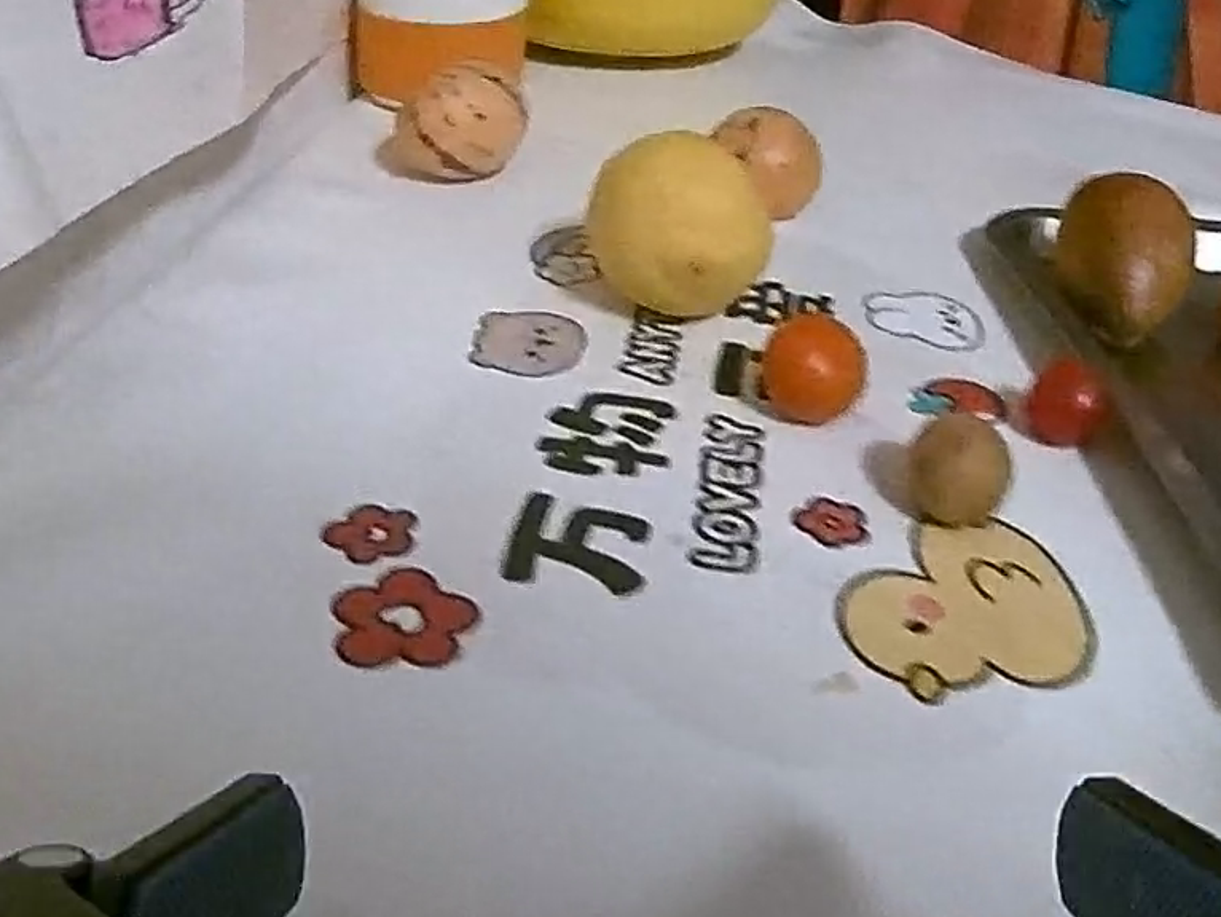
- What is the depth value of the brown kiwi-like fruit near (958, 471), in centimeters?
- Maybe 28.0 cm.
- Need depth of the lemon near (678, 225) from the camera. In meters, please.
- Its depth is about 0.335 m.
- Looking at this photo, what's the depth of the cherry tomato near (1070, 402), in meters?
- 0.320 m or so.
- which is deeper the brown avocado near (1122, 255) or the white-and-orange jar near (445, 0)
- The white-and-orange jar is further away.
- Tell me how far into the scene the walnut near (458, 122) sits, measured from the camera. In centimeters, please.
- 41.6 cm, roughly.
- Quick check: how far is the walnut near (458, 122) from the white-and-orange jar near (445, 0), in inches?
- It comes to 3.8 in.
